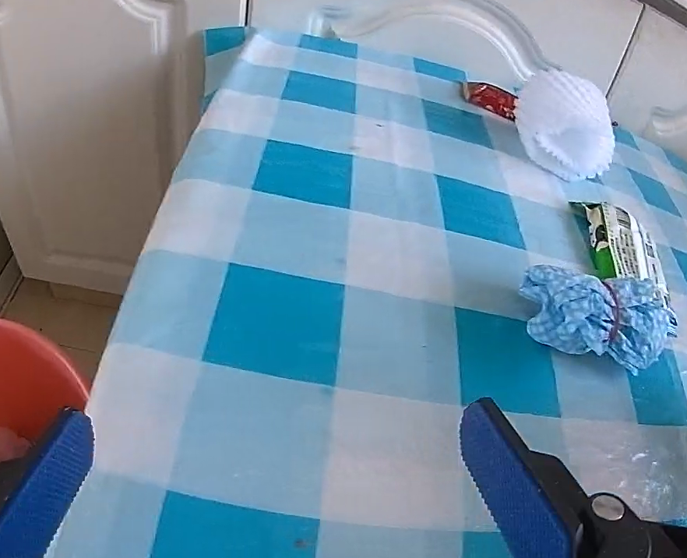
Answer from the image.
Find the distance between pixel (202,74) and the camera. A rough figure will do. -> 47 centimeters.
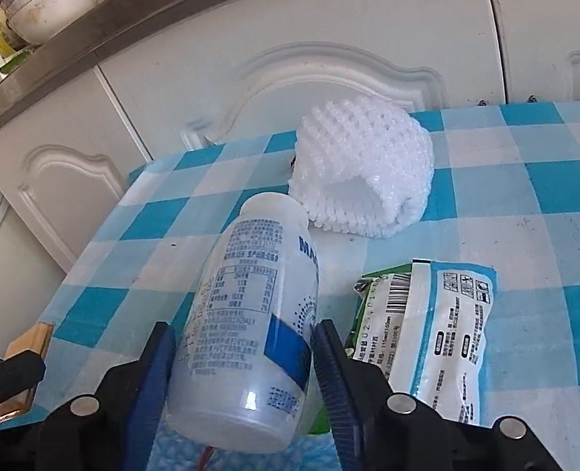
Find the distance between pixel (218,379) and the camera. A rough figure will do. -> 9 centimeters.
